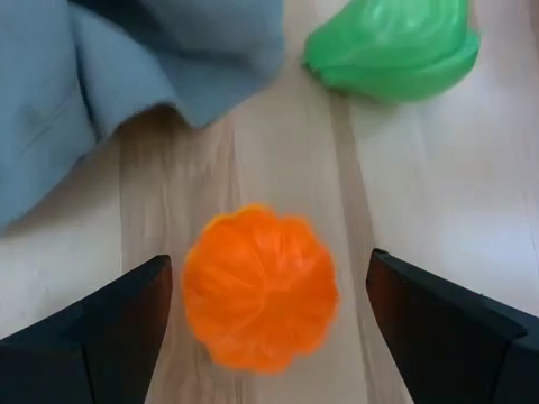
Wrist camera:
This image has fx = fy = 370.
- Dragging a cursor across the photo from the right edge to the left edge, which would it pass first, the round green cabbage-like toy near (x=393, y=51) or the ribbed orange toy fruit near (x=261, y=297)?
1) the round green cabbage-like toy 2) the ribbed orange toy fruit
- 1)
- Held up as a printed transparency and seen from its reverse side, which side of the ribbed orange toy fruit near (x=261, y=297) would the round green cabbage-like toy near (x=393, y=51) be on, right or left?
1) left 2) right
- 1)
